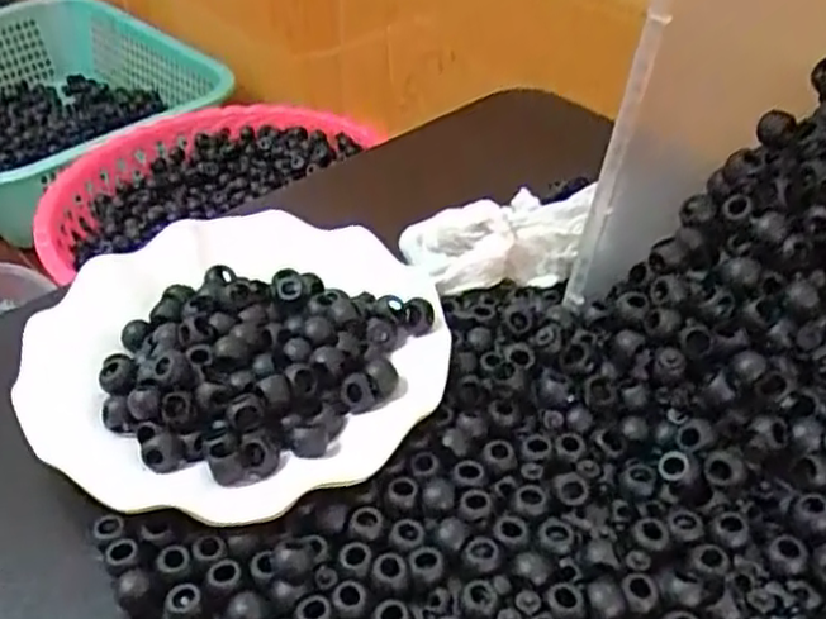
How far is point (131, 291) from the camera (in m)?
0.371
